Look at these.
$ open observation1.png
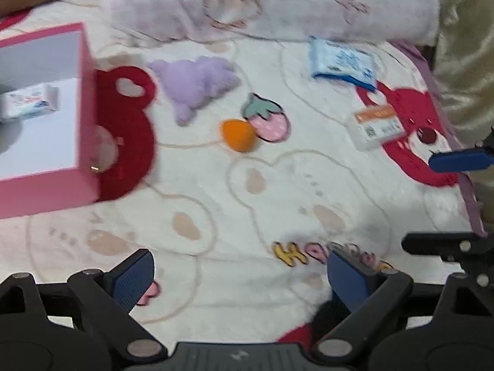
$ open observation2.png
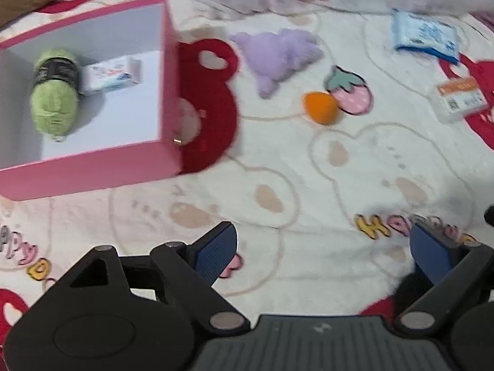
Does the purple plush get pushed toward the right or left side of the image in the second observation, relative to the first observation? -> Right
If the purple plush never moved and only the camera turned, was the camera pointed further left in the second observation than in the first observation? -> Yes
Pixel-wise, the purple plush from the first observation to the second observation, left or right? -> Right
